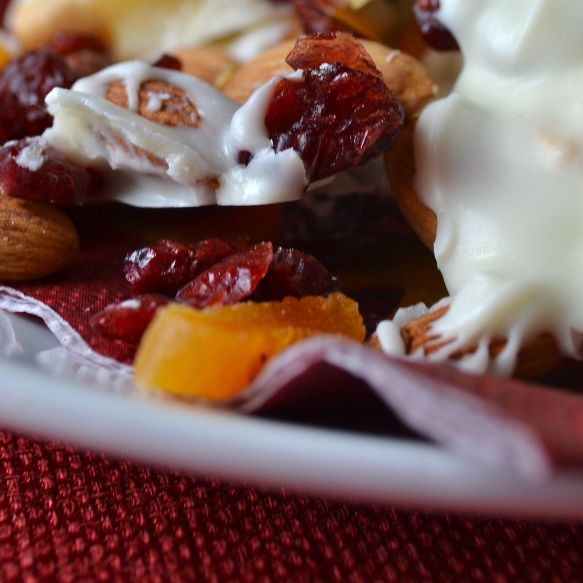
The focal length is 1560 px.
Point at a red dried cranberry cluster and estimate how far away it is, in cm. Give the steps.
Location: (208, 279)
Opposite edges: (94, 317), (318, 261)
Size in pixels = √((318 - 94)² + (317 - 261)²) = 231 px
Physical size ≈ 2.2 cm
Distance = focal length × physical size / size in pixels = 1560 × 2.2 / 231 = 14.9 cm
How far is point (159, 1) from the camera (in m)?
0.197
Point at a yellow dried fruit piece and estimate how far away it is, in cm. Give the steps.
Location: (234, 342)
Opposite edges: (135, 369), (356, 308)
Size in pixels = √((356 - 135)² + (369 - 308)²) = 229 px
Physical size ≈ 2.0 cm
Distance = focal length × physical size / size in pixels = 1560 × 2.0 / 229 = 13.6 cm
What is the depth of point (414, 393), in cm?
12.2
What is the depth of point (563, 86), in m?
0.148
